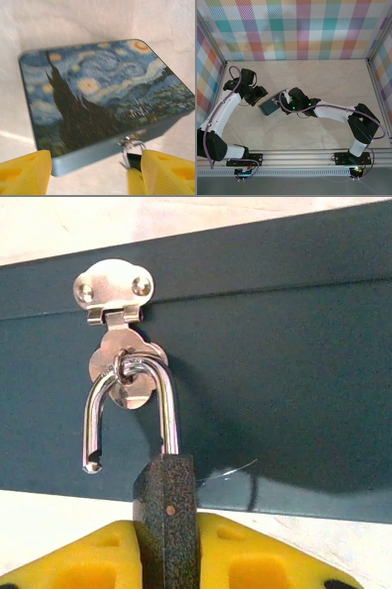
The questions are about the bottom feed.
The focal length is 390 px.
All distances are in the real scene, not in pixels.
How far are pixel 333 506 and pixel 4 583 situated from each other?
0.280 ft

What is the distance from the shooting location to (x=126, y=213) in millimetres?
308

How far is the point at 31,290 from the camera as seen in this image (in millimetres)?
112

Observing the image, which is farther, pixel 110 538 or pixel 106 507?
pixel 106 507

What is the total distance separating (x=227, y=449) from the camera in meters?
0.113

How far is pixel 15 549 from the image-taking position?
0.235 metres

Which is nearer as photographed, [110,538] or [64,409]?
[110,538]

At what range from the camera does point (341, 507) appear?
0.362 ft

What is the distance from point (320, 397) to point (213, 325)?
3.4 centimetres

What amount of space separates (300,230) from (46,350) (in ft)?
0.257

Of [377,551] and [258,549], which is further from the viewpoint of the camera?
[377,551]

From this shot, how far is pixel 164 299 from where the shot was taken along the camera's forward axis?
0.104 m

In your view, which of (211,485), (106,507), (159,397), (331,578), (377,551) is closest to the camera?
(331,578)

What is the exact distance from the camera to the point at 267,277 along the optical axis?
0.099 m

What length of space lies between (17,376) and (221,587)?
0.093 m

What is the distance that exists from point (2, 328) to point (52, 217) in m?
0.263

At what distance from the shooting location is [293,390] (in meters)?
0.105

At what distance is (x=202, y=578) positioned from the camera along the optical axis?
65 mm

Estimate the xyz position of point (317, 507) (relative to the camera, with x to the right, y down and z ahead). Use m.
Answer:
(0.034, 0.032, 0.112)

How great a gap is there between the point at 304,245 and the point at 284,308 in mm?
15

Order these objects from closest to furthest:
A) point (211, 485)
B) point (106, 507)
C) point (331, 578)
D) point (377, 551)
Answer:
1. point (331, 578)
2. point (211, 485)
3. point (377, 551)
4. point (106, 507)

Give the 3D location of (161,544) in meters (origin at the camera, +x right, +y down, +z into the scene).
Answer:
(-0.007, 0.029, 0.074)

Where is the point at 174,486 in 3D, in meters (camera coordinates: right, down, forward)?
(-0.004, 0.019, 0.080)
